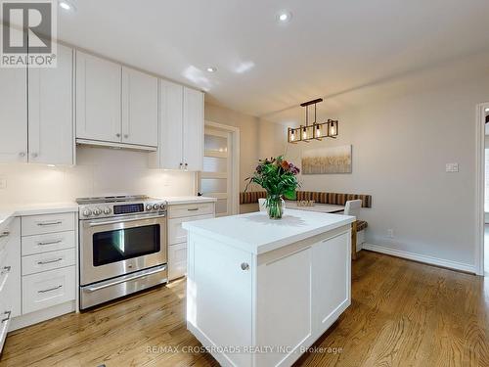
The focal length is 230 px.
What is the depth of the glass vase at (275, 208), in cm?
172.2
